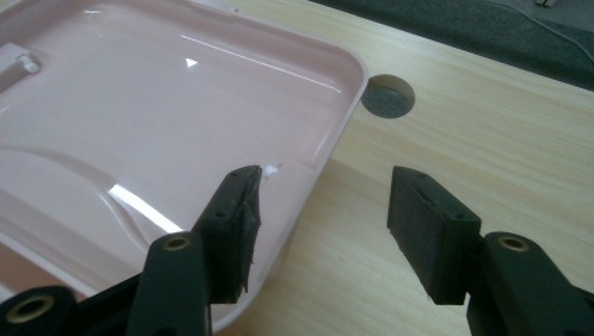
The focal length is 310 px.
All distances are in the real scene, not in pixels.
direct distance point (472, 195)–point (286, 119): 16.5 centimeters
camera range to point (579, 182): 23.8 centimeters
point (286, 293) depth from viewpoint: 21.2 centimeters
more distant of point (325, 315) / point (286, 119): point (325, 315)
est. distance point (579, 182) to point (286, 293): 24.4 centimeters
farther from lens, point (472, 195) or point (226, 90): point (472, 195)
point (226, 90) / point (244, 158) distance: 4.8 centimeters
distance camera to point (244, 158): 16.2 centimeters
